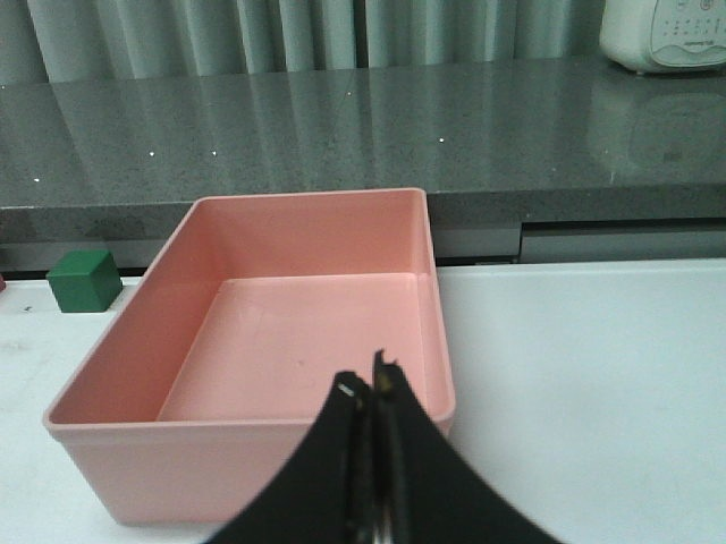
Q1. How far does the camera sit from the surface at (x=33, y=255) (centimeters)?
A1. about 64.5 cm

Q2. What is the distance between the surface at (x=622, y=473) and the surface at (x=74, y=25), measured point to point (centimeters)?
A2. about 124.0 cm

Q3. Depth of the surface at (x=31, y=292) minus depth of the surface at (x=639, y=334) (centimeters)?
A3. about 12.7 cm

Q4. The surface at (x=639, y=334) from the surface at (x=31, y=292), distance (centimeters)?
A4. about 63.6 cm

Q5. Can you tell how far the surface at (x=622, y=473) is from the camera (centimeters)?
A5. about 38.7 cm

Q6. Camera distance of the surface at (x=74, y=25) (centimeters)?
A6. about 114.5 cm

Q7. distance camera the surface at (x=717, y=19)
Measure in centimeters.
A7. about 83.2 cm

